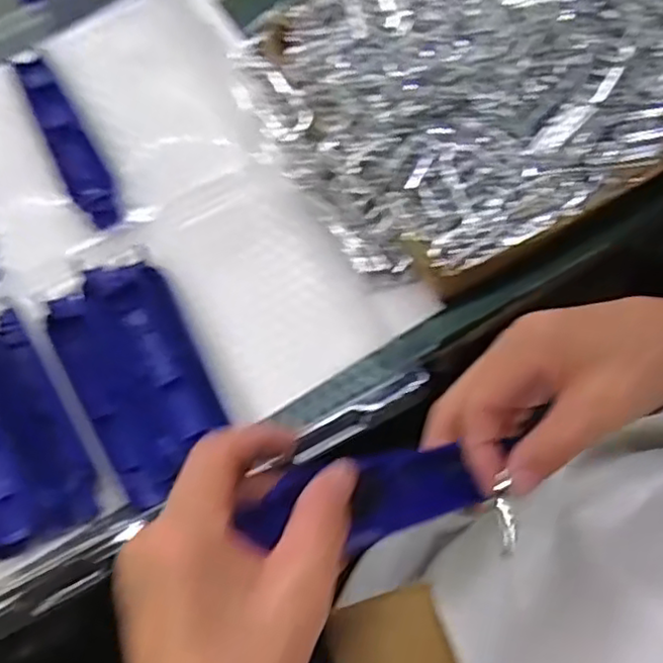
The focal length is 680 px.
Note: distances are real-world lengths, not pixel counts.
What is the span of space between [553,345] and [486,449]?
2.31 inches

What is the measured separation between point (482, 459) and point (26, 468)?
29.8 cm

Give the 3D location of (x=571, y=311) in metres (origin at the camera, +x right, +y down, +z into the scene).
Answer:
(0.119, -0.006, 0.355)

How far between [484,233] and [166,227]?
231mm

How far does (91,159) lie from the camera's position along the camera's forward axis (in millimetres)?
557

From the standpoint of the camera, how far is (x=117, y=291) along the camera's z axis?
1.636 feet

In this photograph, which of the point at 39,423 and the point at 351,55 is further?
the point at 351,55

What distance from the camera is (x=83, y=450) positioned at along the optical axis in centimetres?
45.0

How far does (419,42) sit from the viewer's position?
52.7cm

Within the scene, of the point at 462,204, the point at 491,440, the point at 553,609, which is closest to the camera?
the point at 491,440

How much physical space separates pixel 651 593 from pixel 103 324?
1.280 ft

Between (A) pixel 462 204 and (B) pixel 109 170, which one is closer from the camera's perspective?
(A) pixel 462 204

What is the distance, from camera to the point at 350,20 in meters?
0.554

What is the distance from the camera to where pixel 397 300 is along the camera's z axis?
20.08 inches

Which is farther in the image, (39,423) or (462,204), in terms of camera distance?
(462,204)

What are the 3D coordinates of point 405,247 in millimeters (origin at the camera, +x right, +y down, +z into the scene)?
(51, -53, 503)

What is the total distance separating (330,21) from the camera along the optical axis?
556mm

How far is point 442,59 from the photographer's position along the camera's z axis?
0.517 meters

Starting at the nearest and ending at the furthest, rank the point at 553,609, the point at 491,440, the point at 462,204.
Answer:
the point at 491,440, the point at 553,609, the point at 462,204

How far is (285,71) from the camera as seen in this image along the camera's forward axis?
560mm

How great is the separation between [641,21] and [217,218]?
325 millimetres

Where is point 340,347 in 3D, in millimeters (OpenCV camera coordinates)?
(5, 15, 504)

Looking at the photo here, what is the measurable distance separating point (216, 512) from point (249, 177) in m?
0.345
